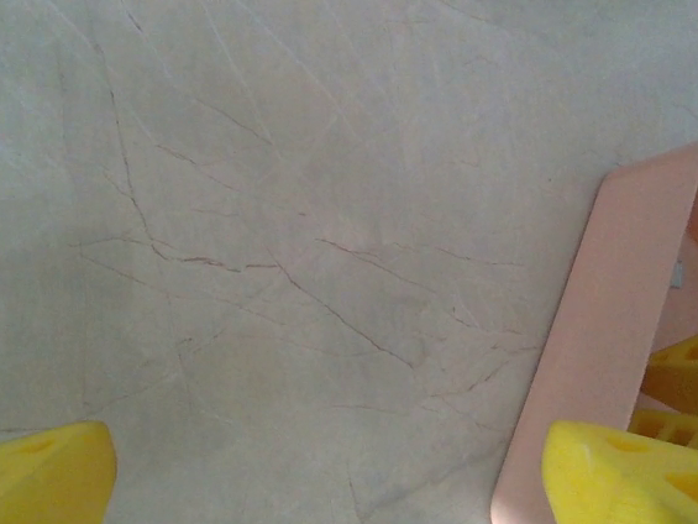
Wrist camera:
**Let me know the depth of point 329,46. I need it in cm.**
15.2 cm

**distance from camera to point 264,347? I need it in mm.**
140 mm

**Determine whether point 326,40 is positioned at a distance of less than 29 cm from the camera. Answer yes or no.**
yes

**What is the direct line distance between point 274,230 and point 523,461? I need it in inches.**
4.8 in

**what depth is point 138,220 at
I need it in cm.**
12.4 cm

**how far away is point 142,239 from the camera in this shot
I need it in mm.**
124 mm

